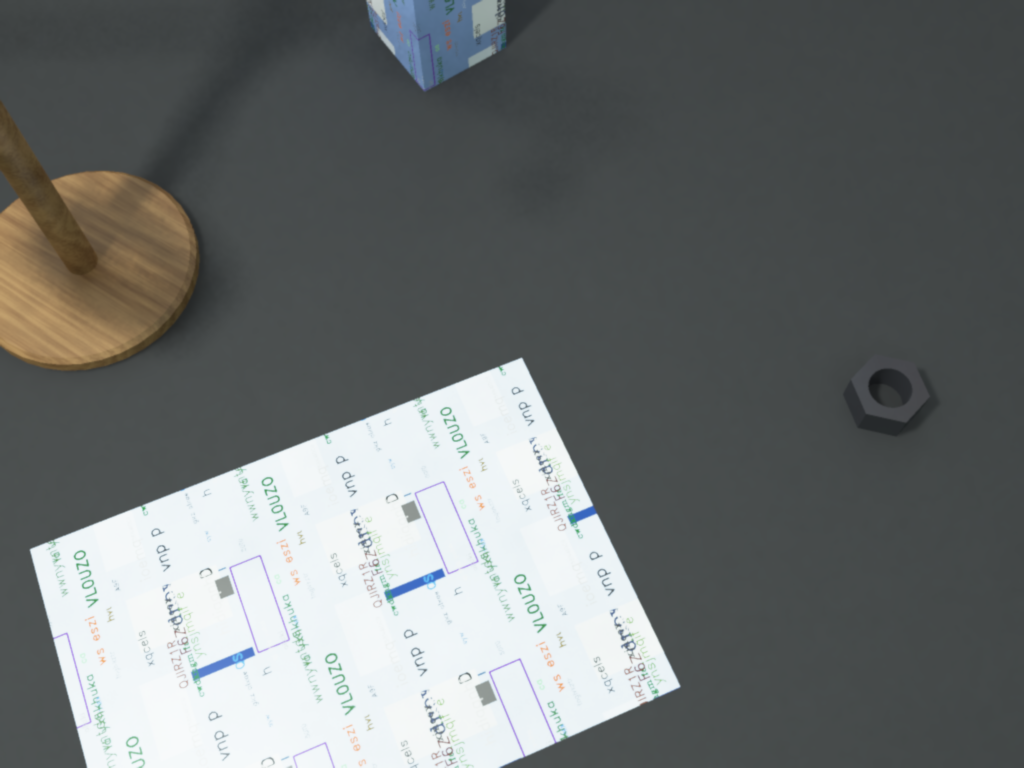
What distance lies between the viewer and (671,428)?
27.44 inches

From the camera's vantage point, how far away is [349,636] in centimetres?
64.8

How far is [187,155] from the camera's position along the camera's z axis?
785 mm

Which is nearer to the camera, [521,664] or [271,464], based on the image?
[521,664]

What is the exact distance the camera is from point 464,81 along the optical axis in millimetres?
807

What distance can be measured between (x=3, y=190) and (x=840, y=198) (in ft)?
1.749

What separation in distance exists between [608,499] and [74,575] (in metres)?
0.298

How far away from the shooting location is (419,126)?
0.792 meters

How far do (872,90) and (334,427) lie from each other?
0.416 metres

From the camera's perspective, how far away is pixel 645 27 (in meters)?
0.825

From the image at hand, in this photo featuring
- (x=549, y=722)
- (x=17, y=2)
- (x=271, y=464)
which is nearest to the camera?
(x=549, y=722)

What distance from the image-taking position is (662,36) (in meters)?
0.821

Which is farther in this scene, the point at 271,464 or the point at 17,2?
the point at 17,2

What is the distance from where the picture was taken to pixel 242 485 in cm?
68.6

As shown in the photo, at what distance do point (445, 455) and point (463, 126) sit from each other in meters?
0.232

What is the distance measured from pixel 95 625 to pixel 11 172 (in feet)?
0.804

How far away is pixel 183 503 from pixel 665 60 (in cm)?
42.5

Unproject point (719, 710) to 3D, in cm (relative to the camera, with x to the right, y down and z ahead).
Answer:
(10.8, 17.0, 62.8)

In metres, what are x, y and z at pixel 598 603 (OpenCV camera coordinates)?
(0.047, 0.119, 0.654)

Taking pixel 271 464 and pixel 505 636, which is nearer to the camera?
pixel 505 636

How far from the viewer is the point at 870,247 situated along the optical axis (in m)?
0.747

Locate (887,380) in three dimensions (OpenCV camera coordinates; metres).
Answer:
(0.218, -0.002, 0.702)

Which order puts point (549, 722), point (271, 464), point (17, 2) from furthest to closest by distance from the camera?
point (17, 2), point (271, 464), point (549, 722)
